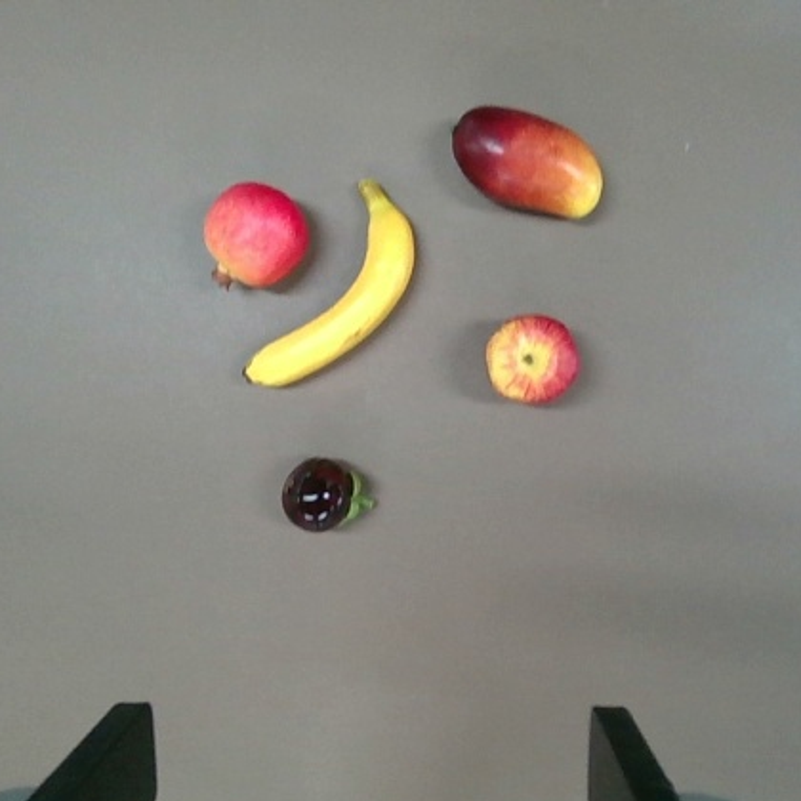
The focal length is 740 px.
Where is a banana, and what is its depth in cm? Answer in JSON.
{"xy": [325, 338], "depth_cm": 59.4}
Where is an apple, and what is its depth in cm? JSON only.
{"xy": [533, 357], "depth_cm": 55.6}
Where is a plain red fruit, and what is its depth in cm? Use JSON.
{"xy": [256, 233], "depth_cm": 55.8}
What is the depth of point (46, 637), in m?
0.69
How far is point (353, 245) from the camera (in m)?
0.62
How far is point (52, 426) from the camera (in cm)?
66.0
